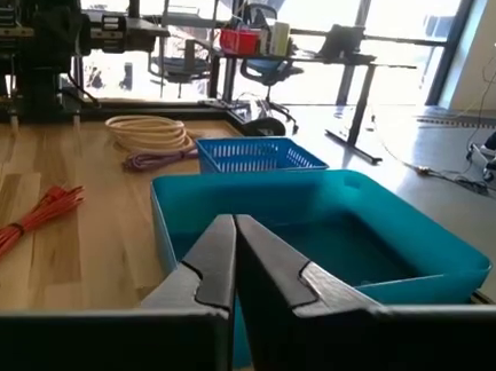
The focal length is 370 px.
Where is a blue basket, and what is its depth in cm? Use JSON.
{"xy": [230, 154], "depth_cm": 53.7}
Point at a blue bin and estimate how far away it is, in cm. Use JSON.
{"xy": [345, 221], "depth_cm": 42.4}
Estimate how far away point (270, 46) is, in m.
2.432
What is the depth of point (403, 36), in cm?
445.7
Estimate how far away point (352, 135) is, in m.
3.372
